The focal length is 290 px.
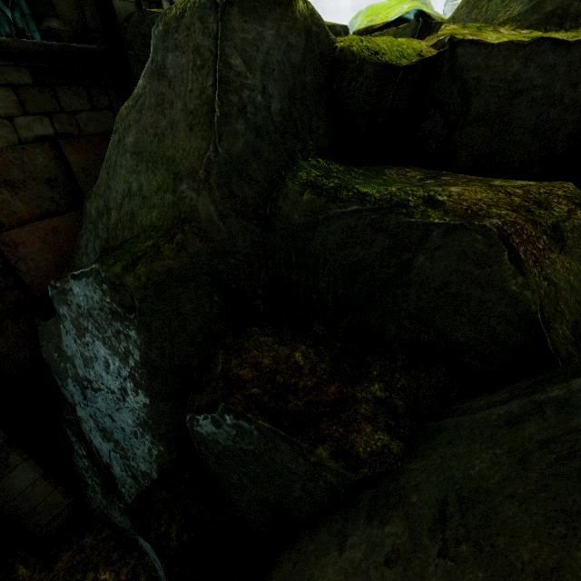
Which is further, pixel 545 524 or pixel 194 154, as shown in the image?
pixel 194 154

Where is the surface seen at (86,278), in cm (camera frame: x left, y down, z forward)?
(162, -10, 231)

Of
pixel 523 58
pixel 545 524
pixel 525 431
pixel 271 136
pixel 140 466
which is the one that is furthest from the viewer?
pixel 140 466

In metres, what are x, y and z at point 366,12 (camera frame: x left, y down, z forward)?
(-1.33, -4.90, 5.11)

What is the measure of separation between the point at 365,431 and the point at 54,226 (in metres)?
4.45

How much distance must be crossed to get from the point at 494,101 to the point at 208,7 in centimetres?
261

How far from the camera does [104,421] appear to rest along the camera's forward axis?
324 centimetres

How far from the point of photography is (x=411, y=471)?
1475 mm

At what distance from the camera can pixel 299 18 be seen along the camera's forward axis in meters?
2.13

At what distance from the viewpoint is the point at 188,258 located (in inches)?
86.7

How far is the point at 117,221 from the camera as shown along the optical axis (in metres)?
2.90

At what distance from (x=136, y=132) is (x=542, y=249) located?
3.20 metres

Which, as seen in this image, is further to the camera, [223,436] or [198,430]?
[198,430]

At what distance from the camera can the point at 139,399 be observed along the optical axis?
8.46 ft

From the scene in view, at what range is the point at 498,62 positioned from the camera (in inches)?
103

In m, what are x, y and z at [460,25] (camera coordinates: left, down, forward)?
(-1.74, -2.70, 2.97)

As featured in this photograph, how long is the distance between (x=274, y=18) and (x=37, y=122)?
3302mm

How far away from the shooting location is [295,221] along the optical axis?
2197mm

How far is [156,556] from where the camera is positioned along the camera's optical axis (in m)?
2.41

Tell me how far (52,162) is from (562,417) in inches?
208

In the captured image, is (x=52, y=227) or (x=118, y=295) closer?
(x=118, y=295)

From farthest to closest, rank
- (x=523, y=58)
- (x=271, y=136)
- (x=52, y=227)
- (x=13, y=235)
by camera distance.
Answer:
(x=52, y=227)
(x=13, y=235)
(x=523, y=58)
(x=271, y=136)

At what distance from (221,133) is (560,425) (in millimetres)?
2389
